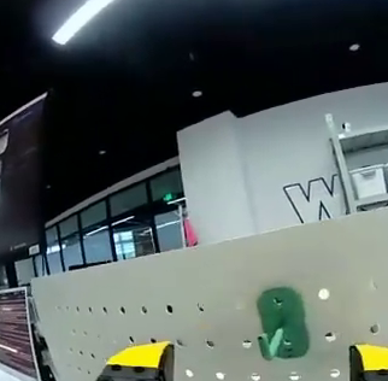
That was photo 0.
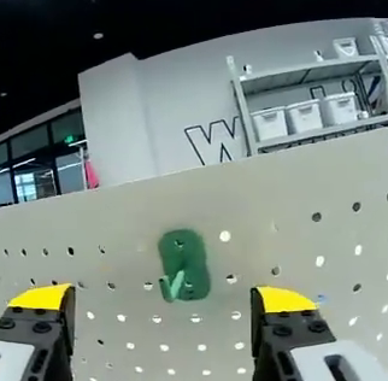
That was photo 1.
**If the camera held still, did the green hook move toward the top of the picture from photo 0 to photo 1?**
yes

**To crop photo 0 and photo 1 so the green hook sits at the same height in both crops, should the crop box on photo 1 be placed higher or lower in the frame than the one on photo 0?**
higher

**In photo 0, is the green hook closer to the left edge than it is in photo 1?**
no

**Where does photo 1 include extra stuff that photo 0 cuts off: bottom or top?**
bottom

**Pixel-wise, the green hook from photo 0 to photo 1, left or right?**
left

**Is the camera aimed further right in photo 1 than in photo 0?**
yes

